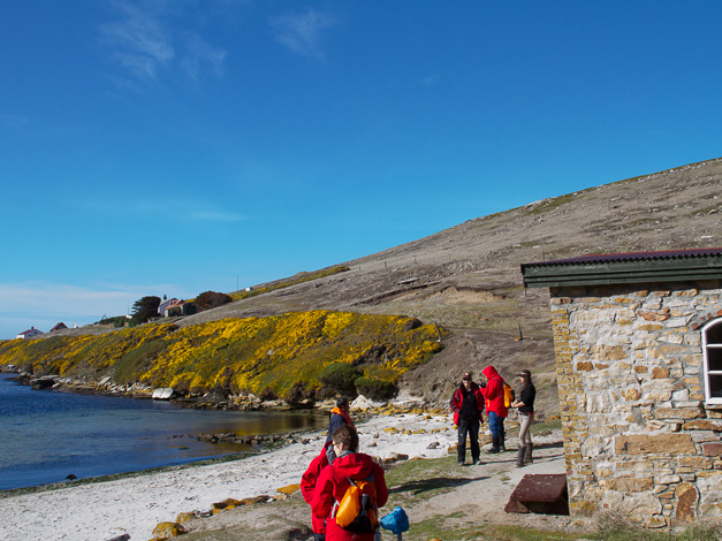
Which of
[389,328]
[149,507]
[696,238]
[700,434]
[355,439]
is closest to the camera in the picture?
[355,439]

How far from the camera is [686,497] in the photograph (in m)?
8.52

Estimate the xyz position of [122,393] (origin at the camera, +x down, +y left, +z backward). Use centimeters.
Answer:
(1064, 2066, -5065)

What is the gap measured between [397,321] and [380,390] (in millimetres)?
9489

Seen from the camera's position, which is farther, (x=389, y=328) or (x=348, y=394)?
(x=389, y=328)

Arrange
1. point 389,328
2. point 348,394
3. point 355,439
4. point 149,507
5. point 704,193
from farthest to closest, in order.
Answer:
point 704,193
point 389,328
point 348,394
point 149,507
point 355,439

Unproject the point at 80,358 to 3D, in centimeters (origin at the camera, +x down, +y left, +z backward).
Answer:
(1039, 3306, -6885)

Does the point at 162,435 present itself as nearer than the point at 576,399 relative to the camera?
No

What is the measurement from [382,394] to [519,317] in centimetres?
1179

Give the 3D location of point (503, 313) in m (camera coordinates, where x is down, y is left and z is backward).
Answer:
(2.97, -9.79, -39.63)

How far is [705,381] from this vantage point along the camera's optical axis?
8544 mm

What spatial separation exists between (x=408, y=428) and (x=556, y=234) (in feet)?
182

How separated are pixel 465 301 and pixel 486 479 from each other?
116 feet

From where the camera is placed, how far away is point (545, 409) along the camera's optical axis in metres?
21.2

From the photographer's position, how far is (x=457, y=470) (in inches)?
508

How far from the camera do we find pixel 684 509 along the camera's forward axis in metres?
8.51

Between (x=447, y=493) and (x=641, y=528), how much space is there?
3.69 m

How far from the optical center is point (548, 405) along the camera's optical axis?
2148cm

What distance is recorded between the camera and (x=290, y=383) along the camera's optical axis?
37.5 meters

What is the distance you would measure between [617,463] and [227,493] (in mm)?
9566

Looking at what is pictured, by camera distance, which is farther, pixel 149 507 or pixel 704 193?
pixel 704 193

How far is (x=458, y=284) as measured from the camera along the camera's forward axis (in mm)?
49559

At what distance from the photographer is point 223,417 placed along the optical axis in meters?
33.8
